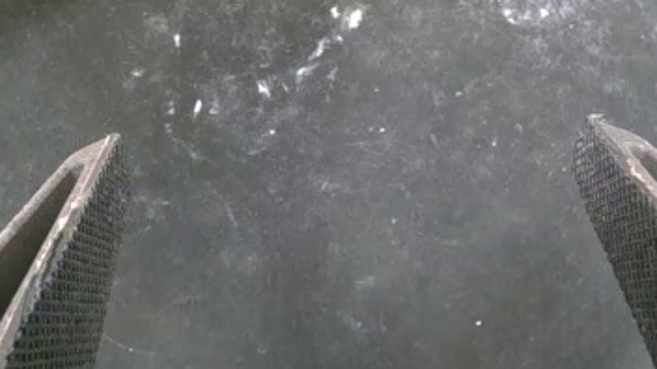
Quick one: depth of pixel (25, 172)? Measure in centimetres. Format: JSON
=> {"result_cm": 22.3}
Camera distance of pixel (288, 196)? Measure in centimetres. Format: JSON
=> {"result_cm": 24.9}
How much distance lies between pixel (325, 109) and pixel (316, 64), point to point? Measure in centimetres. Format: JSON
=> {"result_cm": 2.0}
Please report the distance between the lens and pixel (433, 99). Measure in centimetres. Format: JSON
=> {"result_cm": 26.9}
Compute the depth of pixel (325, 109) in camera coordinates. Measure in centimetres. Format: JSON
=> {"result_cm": 25.6}
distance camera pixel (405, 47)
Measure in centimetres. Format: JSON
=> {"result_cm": 26.8}
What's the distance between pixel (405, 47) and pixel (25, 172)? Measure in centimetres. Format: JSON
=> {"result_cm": 16.6}
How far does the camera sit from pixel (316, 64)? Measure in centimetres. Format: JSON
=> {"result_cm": 25.7}
